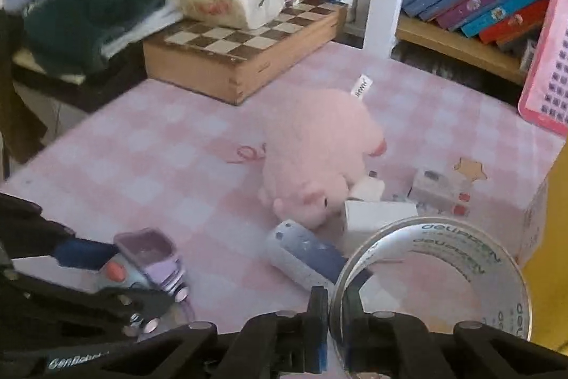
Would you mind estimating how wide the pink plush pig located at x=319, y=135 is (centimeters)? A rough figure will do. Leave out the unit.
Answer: 8
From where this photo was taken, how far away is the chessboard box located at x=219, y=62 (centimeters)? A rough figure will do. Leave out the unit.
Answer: 39
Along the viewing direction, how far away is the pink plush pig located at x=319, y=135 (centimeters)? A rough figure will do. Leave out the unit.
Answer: 27
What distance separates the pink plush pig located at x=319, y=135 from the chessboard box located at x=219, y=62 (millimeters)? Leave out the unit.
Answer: 186
